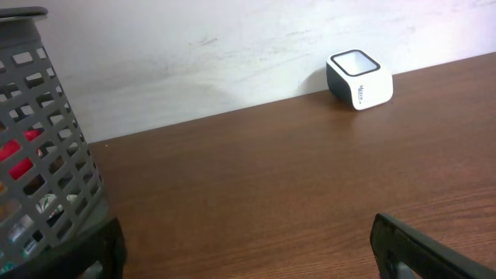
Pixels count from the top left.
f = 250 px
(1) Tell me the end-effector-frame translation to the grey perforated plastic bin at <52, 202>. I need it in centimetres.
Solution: 22.0 to the left, 11.3 down, 14.8 forward
